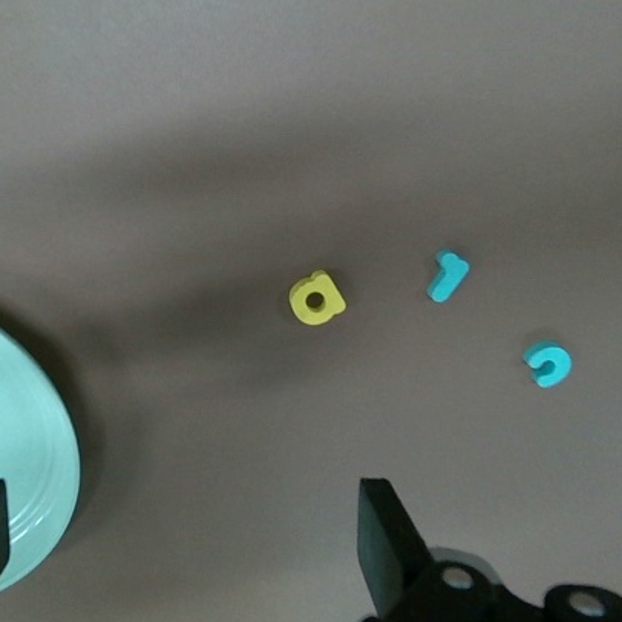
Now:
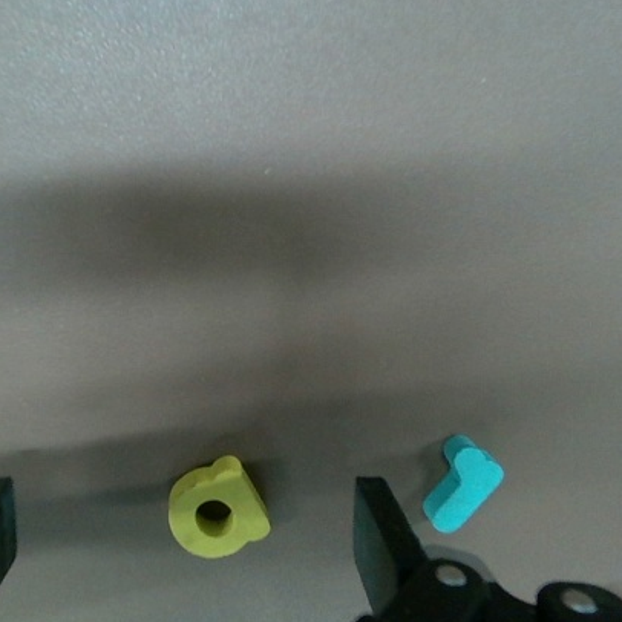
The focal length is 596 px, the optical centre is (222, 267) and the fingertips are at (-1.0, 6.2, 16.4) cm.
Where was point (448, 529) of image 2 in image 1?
[441, 299]
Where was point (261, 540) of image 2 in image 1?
[341, 312]
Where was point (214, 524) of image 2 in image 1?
[315, 305]
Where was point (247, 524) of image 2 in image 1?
[333, 304]
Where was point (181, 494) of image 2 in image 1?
[296, 290]
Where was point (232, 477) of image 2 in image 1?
[323, 278]
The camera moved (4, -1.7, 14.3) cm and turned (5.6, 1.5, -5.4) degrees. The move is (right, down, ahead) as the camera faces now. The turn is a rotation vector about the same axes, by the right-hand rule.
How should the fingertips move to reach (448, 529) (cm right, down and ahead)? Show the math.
Same point in image 1: (441, 299)
Lens distortion: small
Without the rotation = (441, 299) rotated by (-5.6, -1.5, 5.4) degrees = (419, 377)
Disparity in y = 377 - 529 = -152 px
Pixels from centre = 377 - 267 = 110 px
Depth = (focal length · move down - pixels from centre · move ahead) / disparity = (596 · (-1.7) - 110 · 14.3) / (-152) = (-1013.2 - 1573) / (-152) = -2586.2 / (-152) = 17.0 cm
Right of the camera = (x - centre x) · depth / focal length = (448 - 222) · 17.0 / 596 = 6.4 cm
Down from the camera = (y - centre y) · depth / focal length = (529 - 267) · 17.0 / 596 = 7.5 cm
Offset = (right, down, depth) - fingertips = (6.4, 7.5, 17.0) - (-1.0, 6.2, 16.4) = (7.4, 1.3, 0.6) cm
If I closed now, would that point be between the fingertips? no
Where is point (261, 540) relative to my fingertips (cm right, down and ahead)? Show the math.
Same point in image 1: (341, 312)
Lens distortion: small
Without the rotation = (341, 312) rotated by (-5.6, -1.5, 5.4) degrees = (319, 381)
Disparity in y = 381 - 540 = -159 px
Pixels from centre = 381 - 267 = 114 px
Depth = (focal length · move down - pixels from centre · move ahead) / disparity = (596 · (-1.7) - 114 · 14.3) / (-159) = (-1013.2 - 1630.2) / (-159) = -2643.4 / (-159) = 16.6 cm
Right of the camera = (x - centre x) · depth / focal length = (261 - 222) · 16.6 / 596 = 1.1 cm
Down from the camera = (y - centre y) · depth / focal length = (540 - 267) · 16.6 / 596 = 7.6 cm
Offset = (right, down, depth) - fingertips = (1.1, 7.6, 16.6) - (-1.0, 6.2, 16.4) = (2.1, 1.4, 0.2) cm
If I closed now, would that point be between the fingertips? maybe
